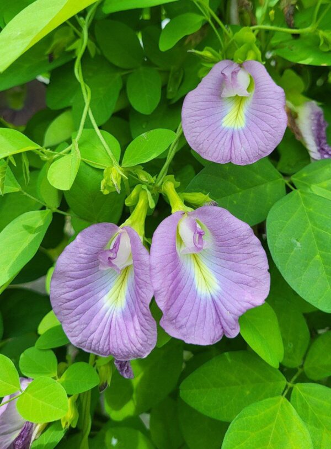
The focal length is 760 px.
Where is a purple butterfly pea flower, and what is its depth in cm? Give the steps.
Pixel: (207, 273)
Opposite edges: (204, 343), (208, 206)
Span in the image = sqrt((208 - 204)^2 + (343 - 206)^2) = 137 px
Real span: about 4.5 cm
Distance = focal length * real span / span in the image = 760 * 4.5 / 137 = 25.0 cm
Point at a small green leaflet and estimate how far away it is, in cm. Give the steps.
Pixel: (230, 384)
Opposite edges: (180, 396), (281, 373)
Span in the image = sqrt((281 - 180)^2 + (396 - 373)^2) = 104 px
Real span: about 3.8 cm
Distance = focal length * real span / span in the image = 760 * 3.8 / 104 = 27.8 cm
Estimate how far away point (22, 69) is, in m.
0.314
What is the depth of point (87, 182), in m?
0.277
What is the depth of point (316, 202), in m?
0.278
